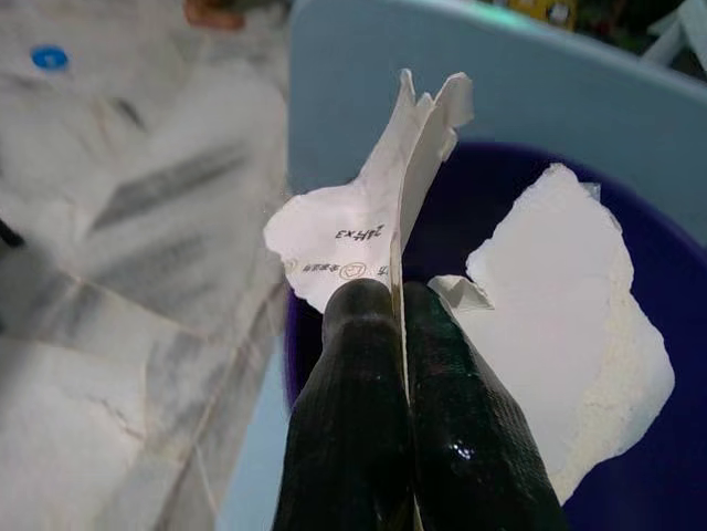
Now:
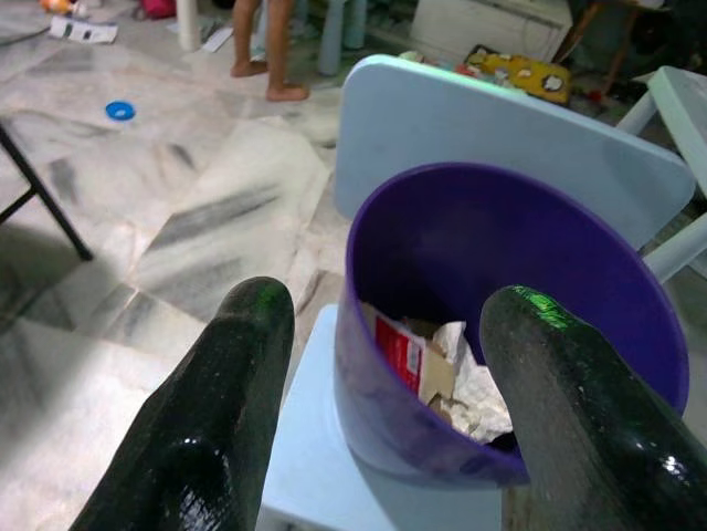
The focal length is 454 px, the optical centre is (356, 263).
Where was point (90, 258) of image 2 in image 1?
[20, 243]
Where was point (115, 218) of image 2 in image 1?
[49, 193]
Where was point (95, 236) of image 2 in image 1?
[26, 216]
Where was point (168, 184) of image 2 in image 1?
[113, 148]
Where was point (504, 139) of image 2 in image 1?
[526, 106]
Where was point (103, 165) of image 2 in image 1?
[31, 127]
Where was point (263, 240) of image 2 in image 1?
[227, 212]
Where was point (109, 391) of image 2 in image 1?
[50, 403]
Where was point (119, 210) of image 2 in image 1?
[54, 183]
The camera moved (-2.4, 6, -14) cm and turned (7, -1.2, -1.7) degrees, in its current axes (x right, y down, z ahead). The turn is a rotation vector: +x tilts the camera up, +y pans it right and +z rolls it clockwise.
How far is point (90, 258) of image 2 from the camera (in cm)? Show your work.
Match in image 1: (20, 243)
Lens distortion: small
Corrected for the turn = (20, 243) rotated by (-7, 1.2, 1.7) degrees = (34, 289)
Parallax in x = 34 - 90 = -56 px
Pixels from centre = 34 - 356 = -322 px
Depth = (focal length · move right - pixels from centre · move ahead) / parallax = (454 · (-2.4) - (-322) · (-14)) / (-56) = (-1089.6 - 4508) / (-56) = -5597.6 / (-56) = 100.0 cm
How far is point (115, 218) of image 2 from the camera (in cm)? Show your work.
Match in image 1: (49, 193)
Lens distortion: small
Corrected for the turn = (49, 193) rotated by (-7, 1.2, 1.7) degrees = (68, 241)
Parallax in x = 68 - 115 = -47 px
Pixels from centre = 68 - 356 = -288 px
Depth = (focal length · move right - pixels from centre · move ahead) / parallax = (454 · (-2.4) - (-288) · (-14)) / (-47) = (-1089.6 - 4032) / (-47) = -5121.6 / (-47) = 109.0 cm
